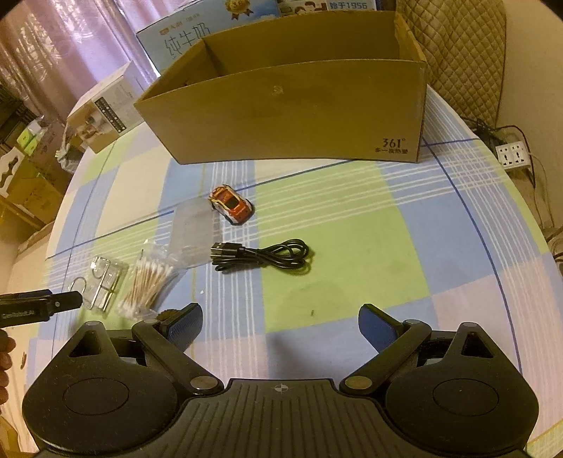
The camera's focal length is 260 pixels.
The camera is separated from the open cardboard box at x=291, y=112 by 9.8 in.
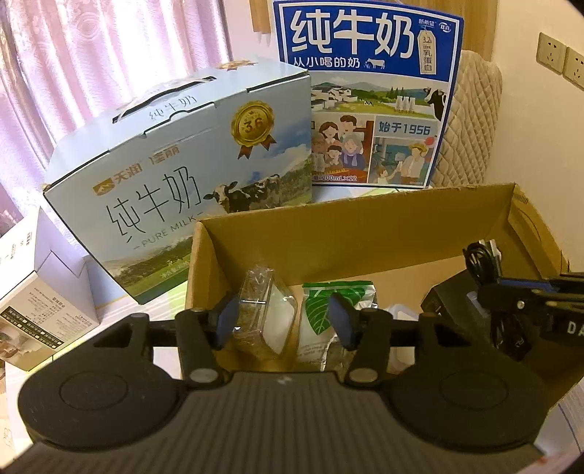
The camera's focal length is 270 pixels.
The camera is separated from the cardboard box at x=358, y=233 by 9.8 in.
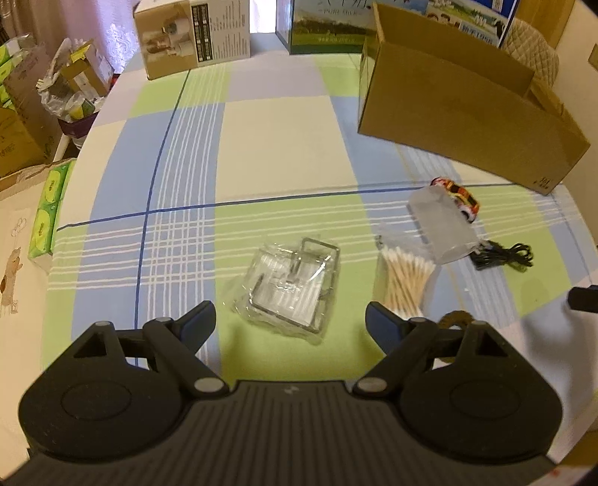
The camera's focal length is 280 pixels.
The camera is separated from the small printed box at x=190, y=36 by 13.2 in.
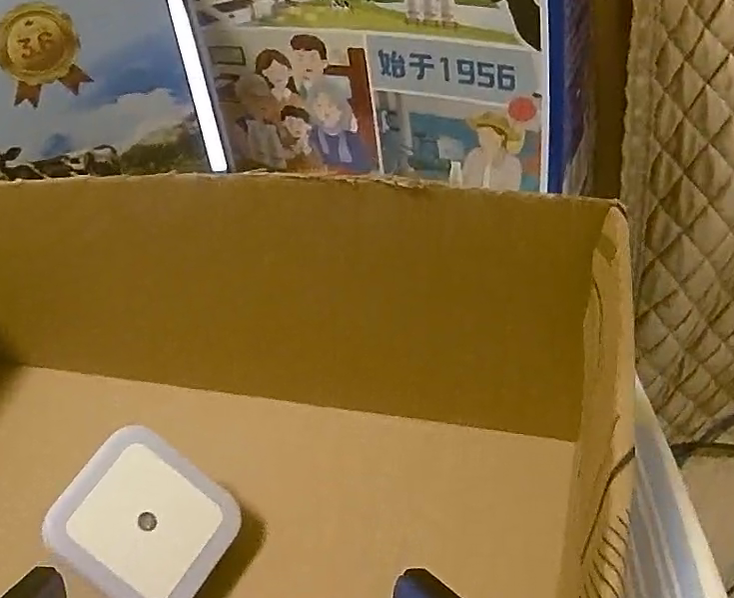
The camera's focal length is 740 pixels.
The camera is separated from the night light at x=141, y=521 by 10.7 in.
